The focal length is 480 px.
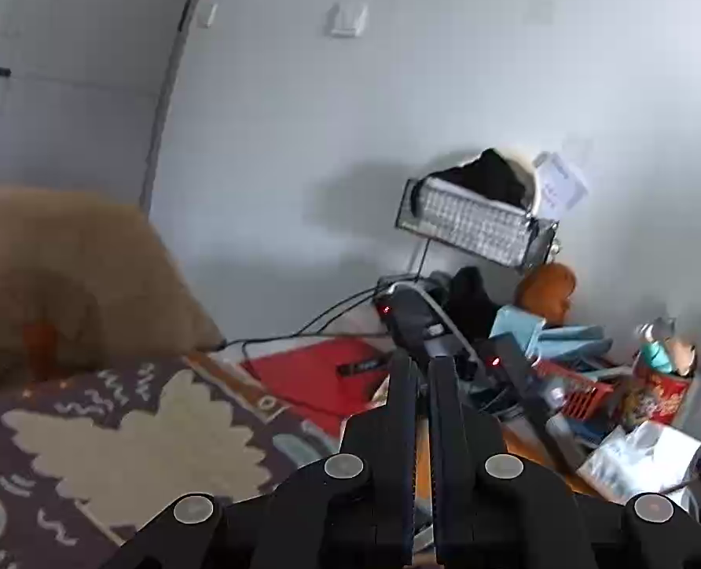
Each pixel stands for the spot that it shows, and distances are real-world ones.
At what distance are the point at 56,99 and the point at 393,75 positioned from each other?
3.750 ft

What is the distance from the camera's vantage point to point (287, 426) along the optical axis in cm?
55.5

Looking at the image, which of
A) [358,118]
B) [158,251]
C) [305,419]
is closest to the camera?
[305,419]

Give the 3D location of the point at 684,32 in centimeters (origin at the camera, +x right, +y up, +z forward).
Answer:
(58.3, 44.4, 62.0)

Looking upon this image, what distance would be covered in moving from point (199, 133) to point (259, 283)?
0.579 metres

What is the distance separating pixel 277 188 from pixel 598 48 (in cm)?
87.7

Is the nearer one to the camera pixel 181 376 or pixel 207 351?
pixel 181 376

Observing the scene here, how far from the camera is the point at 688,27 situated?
0.613 meters

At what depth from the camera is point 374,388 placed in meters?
0.698

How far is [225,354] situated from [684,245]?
760mm

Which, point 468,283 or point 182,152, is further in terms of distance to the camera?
point 182,152

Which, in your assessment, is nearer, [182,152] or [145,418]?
[145,418]

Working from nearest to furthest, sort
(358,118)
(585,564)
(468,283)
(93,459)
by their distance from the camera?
(585,564) → (93,459) → (468,283) → (358,118)

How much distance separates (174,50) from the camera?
1572mm

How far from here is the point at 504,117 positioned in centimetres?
86.9

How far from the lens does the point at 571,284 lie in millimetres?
787

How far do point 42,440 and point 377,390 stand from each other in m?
0.451

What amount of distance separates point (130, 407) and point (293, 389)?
0.743 feet

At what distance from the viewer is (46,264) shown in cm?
62.6

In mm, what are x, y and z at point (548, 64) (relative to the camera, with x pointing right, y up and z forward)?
(368, 419, 797)

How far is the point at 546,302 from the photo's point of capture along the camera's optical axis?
30.30 inches

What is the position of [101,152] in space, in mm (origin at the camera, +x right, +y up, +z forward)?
(-917, 449, 1546)

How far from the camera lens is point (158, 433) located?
480 millimetres
